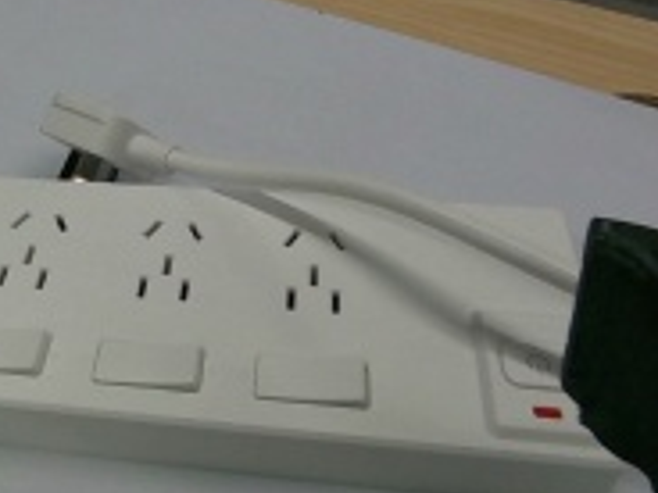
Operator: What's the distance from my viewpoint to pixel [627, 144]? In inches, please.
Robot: About 12.8 inches.
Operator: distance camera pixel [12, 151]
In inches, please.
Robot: About 11.6 inches.
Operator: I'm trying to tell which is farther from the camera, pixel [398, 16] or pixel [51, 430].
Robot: Pixel [398, 16].
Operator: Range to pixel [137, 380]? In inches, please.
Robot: About 8.1 inches.
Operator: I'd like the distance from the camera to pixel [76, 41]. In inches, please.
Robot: About 13.7 inches.
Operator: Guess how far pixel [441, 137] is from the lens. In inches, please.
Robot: About 12.6 inches.
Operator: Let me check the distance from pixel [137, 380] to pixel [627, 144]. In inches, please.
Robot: About 8.4 inches.
